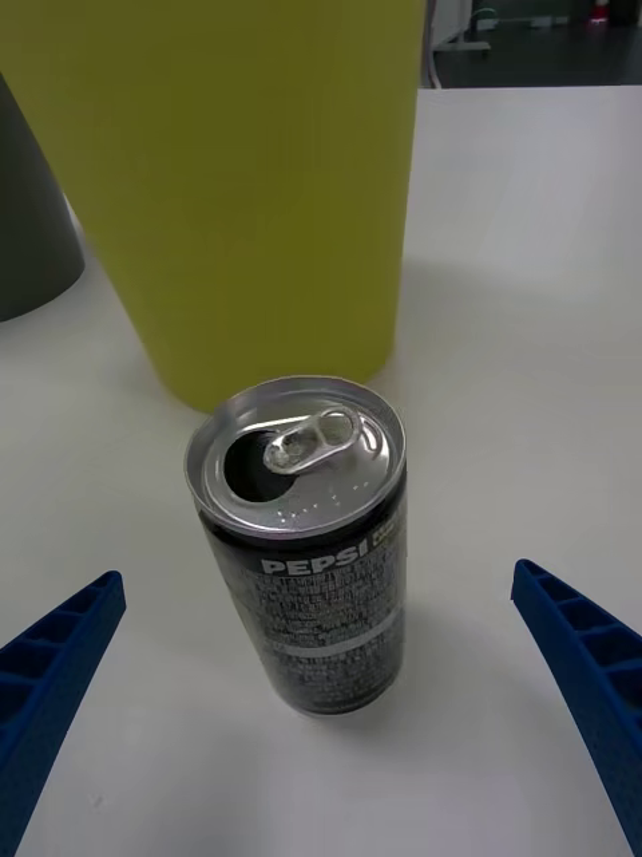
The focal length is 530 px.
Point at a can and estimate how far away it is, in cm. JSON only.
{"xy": [306, 536], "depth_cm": 10.8}
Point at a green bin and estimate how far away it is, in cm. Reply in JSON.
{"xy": [229, 161], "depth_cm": 19.3}
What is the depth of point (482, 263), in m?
0.395
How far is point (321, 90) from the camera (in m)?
0.186
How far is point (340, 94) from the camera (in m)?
0.191
